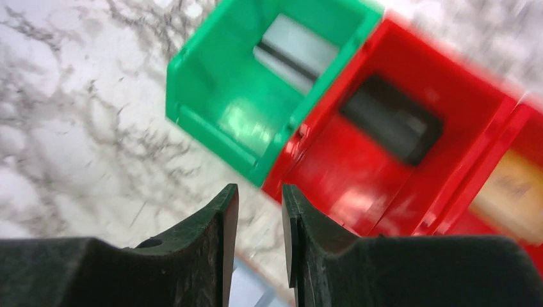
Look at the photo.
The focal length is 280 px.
Q: Assuming the gripper stays put, which way should the red bin at (358, 185) be moved to align with it? Answer left or right.
A: left
Q: The black card: move left or right to align with the gripper?
A: left
Q: To get to the black card, what vertical direction in the photo does the red bin at (358, 185) need to move in?
A: up
